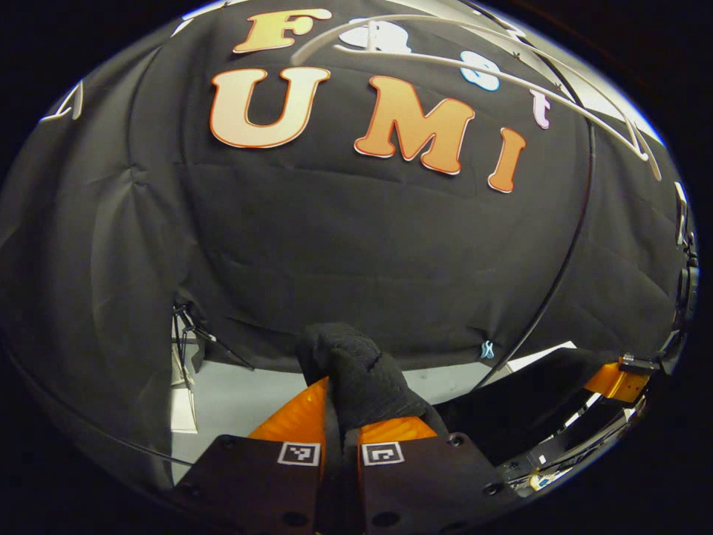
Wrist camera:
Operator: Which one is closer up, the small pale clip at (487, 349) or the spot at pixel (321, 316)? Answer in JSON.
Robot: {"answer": "spot at pixel (321, 316)"}
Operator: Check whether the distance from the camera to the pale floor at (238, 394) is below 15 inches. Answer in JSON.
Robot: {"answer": false}
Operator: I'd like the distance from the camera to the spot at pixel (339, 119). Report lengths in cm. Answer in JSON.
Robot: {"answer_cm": 54.0}
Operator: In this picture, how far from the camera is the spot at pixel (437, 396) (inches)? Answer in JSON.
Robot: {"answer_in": 42.0}
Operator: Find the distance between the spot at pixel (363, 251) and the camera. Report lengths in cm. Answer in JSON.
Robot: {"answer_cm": 80.5}
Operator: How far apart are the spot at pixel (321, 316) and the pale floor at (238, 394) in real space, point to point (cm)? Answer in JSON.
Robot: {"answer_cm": 58.0}
